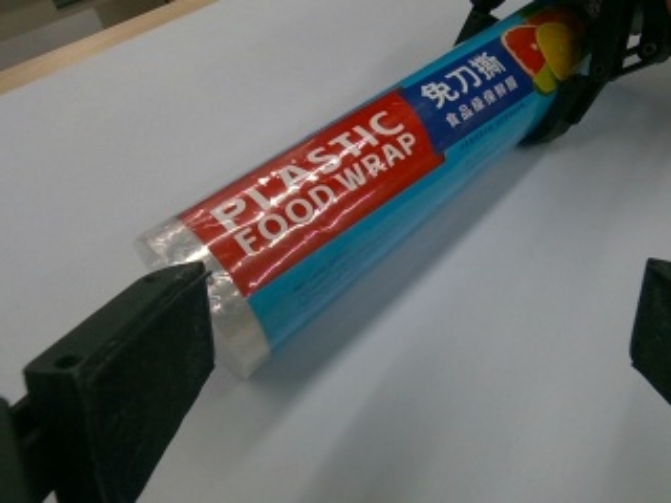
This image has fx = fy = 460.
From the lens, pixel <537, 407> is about 6 inches away.
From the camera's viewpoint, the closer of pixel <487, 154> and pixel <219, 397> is pixel <219, 397>.
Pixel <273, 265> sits 6 inches from the camera.
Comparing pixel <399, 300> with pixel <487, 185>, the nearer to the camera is pixel <399, 300>.
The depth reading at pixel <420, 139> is 7 inches.
